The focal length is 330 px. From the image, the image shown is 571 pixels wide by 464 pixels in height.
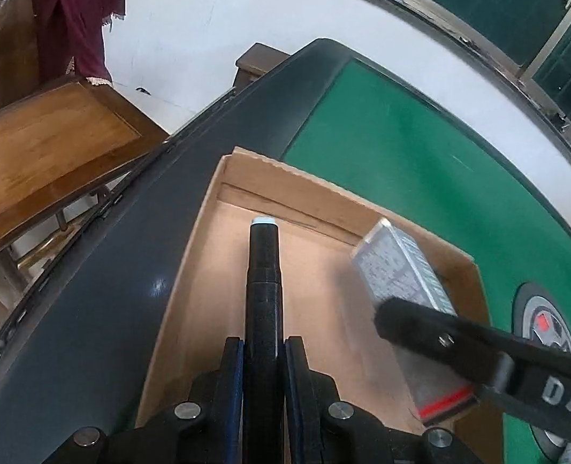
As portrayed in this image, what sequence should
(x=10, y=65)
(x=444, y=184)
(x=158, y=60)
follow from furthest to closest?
(x=158, y=60)
(x=10, y=65)
(x=444, y=184)

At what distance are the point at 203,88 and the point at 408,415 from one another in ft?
4.819

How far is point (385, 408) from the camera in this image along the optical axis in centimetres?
15.3

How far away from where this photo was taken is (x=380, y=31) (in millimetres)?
988

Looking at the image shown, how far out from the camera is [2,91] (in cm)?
45.9

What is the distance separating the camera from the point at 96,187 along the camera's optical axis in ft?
1.626

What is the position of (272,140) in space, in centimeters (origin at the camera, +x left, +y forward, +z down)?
(1.0, 26.0, -7.5)

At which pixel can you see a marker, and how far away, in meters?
[265, 308], 0.115 meters

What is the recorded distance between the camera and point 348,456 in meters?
0.059

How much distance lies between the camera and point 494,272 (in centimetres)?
29.2

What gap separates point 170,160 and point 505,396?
0.221 metres

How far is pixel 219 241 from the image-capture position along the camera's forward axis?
0.173 meters

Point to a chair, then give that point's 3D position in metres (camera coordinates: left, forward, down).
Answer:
(43,153), at (0.434, 0.469, -0.158)

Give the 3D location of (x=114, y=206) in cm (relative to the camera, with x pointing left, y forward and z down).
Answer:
(10.5, 18.3, -1.8)

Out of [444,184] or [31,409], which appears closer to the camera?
[31,409]

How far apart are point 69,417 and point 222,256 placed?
0.362ft

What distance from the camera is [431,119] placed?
0.473 m

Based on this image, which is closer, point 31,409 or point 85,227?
point 31,409

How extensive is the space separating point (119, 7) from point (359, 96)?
0.635m
